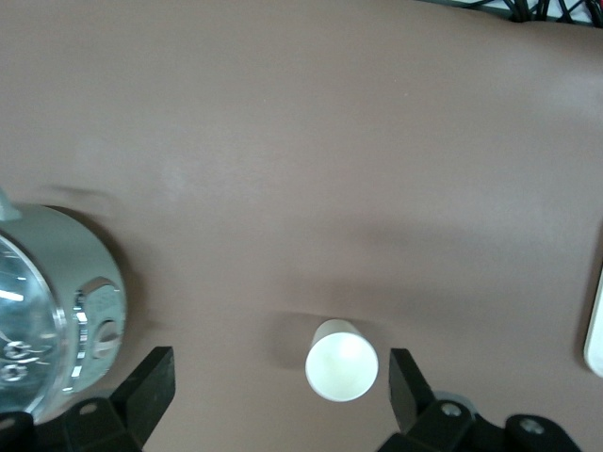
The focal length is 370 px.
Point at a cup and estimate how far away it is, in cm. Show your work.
Pixel: (341, 361)
Edge pixels: (313, 389), (364, 338)
Size in pixels = sqrt((364 - 313)**2 + (389 - 338)**2) = 72 px
True size ~ 7.8 cm
Distance = focal length * true size / size in pixels = 370 * 7.8 / 72 = 40.1 cm
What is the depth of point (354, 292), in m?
0.472
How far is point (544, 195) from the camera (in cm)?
46.4
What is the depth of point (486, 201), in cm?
46.4
